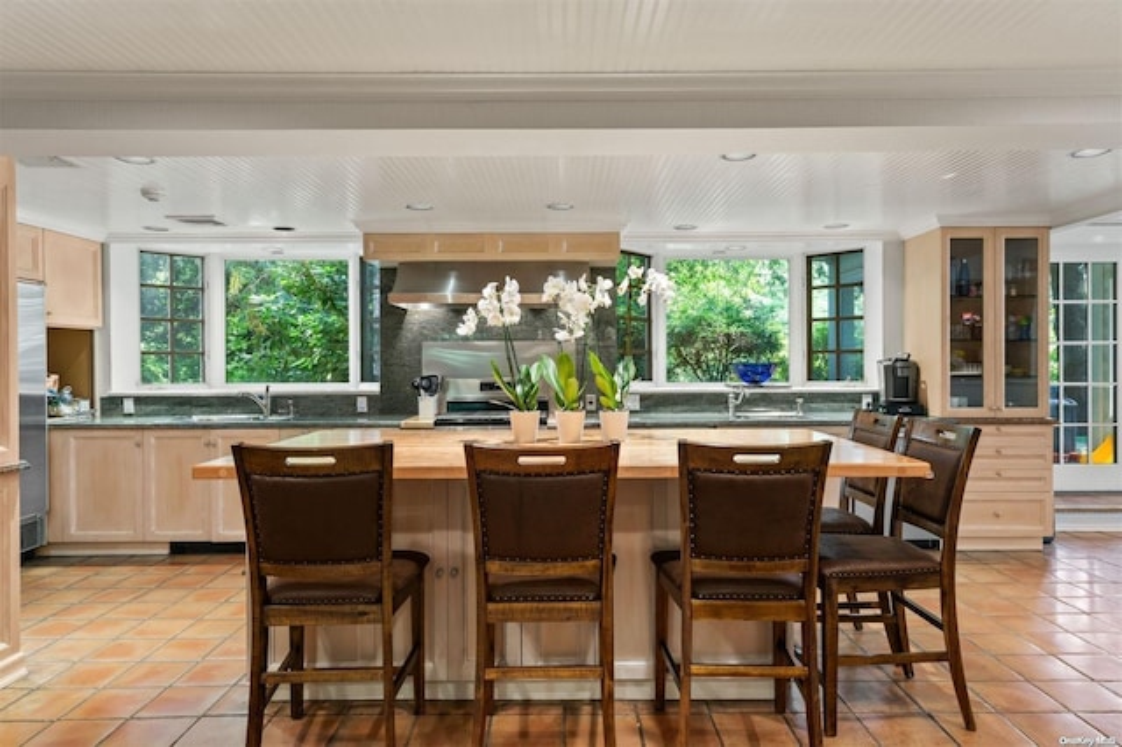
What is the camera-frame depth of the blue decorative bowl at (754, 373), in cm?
549.6
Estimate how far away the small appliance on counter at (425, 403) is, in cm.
505.5
